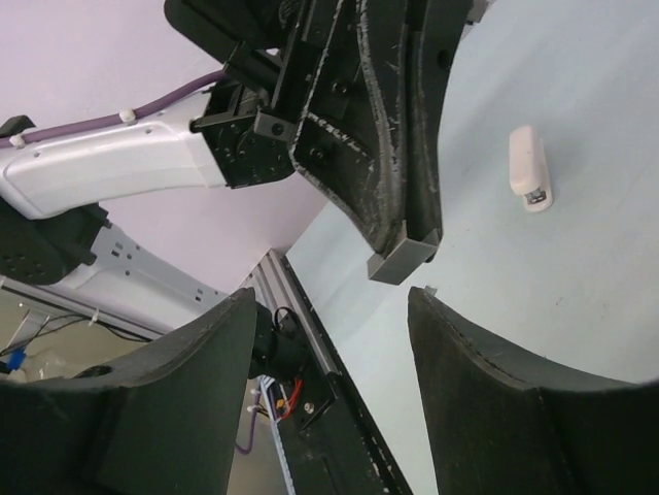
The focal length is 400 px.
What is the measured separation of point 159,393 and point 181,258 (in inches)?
29.63

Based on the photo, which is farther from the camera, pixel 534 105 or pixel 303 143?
pixel 534 105

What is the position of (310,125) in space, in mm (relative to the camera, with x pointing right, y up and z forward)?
(-10, 53, 170)

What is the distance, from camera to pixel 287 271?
0.789 metres

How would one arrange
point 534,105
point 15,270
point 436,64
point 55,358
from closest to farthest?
1. point 436,64
2. point 15,270
3. point 534,105
4. point 55,358

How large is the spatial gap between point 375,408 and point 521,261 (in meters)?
0.241

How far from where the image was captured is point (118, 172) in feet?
0.968

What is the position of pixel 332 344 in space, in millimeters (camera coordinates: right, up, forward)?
(-3, -140, 598)

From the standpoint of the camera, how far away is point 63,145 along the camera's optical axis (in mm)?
287

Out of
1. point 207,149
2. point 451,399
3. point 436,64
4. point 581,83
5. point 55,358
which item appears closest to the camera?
point 451,399

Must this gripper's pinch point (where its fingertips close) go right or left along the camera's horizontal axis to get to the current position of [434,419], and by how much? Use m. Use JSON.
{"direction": "right", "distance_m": 0.028}

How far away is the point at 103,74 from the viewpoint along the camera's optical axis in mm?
597

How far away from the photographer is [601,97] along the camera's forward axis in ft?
1.521

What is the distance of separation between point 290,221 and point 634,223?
57.5 cm

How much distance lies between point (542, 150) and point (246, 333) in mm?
458

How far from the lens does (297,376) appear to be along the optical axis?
1.926 feet

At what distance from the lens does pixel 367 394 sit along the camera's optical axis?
50.5cm

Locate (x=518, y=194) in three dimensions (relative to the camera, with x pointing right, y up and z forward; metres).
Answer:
(0.201, 0.061, 0.438)

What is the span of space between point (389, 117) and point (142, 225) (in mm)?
673

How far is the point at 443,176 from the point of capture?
23.53 inches

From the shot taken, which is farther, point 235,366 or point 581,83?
point 581,83

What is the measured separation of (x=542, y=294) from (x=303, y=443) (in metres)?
0.351

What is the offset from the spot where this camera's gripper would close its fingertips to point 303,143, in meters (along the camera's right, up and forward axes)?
(-0.012, 0.062, 0.024)

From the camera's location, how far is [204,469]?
0.090m

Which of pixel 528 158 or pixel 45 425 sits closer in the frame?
pixel 45 425

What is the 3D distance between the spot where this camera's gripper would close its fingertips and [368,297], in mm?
446

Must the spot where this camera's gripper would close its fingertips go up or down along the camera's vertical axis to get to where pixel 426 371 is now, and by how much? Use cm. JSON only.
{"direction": "down", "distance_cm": 1.8}
